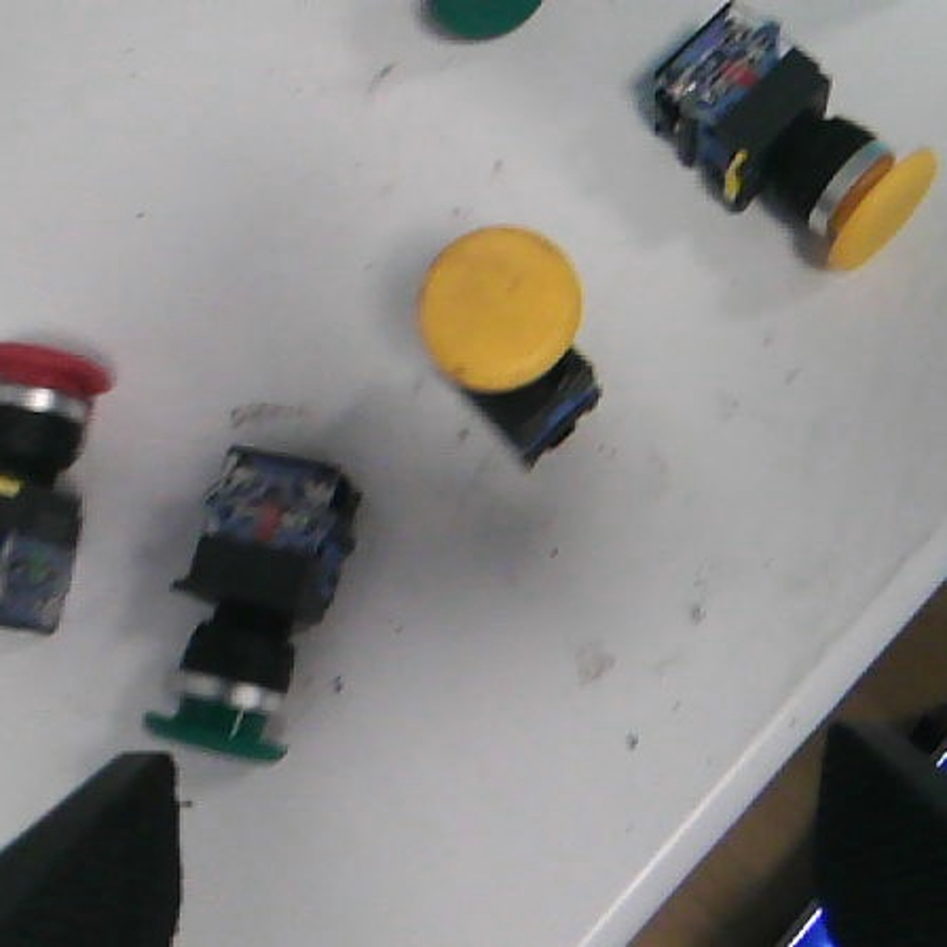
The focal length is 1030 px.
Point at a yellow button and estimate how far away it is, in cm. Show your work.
Position in the image: (504, 301)
Edges: (502, 227), (502, 392)
Apparent size = 392 − 227 = 165 px
True size ≈ 3.5 cm
Depth = focal length × true size / apparent size = 1030 × 3.5 / 165 = 21.8 cm
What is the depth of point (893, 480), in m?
0.267
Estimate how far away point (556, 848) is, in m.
0.256
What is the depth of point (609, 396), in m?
0.280
